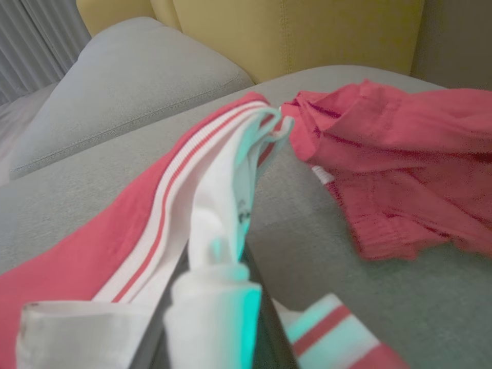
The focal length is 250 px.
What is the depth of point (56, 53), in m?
2.83
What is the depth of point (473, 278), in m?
0.11
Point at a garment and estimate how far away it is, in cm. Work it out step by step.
Pixel: (429, 154)
Opposite edges: (408, 258), (416, 94)
Apparent span = √((416 - 408)² + (258 - 94)²) = 164 px
Real span ≈ 7.4 cm
Depth = focal length · real span / apparent span = 250 · 7.4 / 164 = 11.3 cm
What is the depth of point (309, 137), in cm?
14.5
